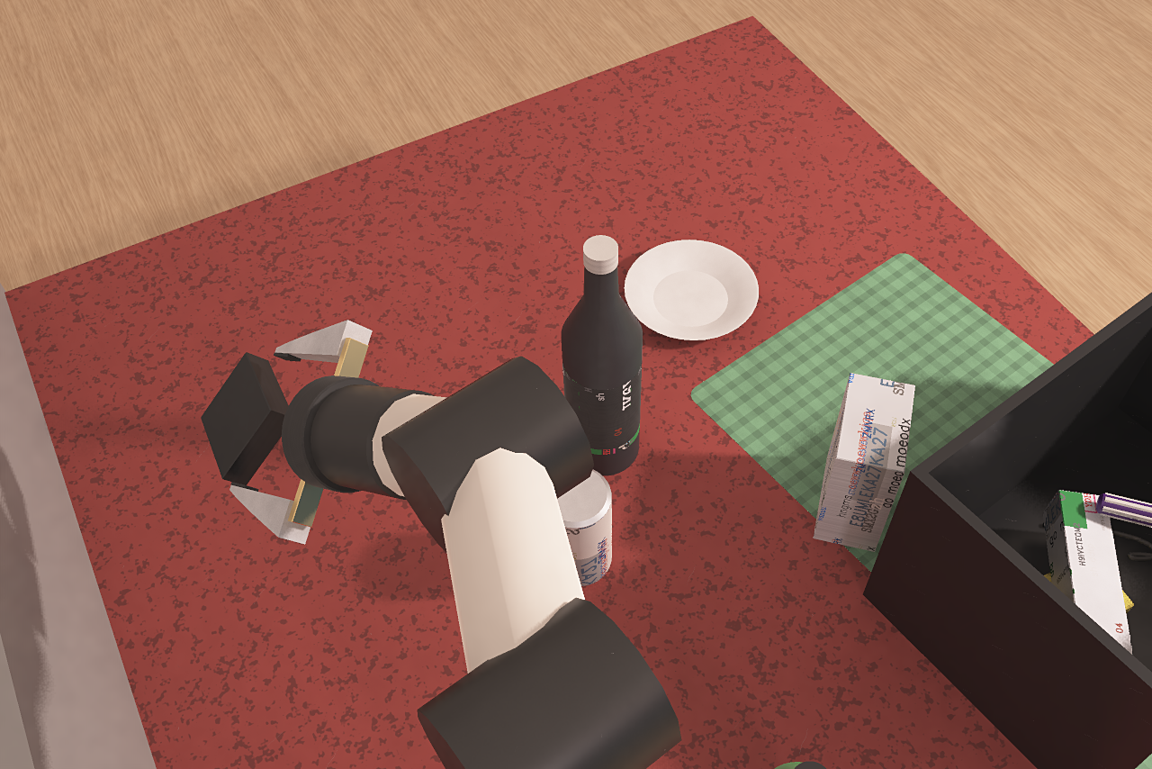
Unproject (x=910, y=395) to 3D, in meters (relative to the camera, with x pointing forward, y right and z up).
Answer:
(1.059, 0.310, -0.010)

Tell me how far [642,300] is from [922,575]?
0.474 meters

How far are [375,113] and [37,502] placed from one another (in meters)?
1.694

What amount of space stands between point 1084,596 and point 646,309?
547 millimetres

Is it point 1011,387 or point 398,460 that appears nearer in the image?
point 398,460

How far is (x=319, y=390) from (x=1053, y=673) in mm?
608

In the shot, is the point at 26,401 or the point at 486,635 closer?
the point at 486,635

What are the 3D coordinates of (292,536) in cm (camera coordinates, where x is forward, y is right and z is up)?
(76.9, -19.1, -10.2)

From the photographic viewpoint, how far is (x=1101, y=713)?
2.875 feet

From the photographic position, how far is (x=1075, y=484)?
3.816 feet

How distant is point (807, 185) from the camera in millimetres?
1439

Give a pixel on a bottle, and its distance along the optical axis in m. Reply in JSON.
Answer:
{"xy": [604, 361], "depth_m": 1.037}

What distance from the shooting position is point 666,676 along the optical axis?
1.055 meters

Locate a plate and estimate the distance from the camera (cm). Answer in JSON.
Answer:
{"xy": [691, 290], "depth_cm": 133.3}

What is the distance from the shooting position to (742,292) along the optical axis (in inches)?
51.87

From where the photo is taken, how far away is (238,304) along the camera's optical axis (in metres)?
1.343

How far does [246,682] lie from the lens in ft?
3.487

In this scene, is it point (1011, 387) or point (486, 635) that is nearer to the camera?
point (486, 635)

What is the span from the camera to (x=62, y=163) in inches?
97.84
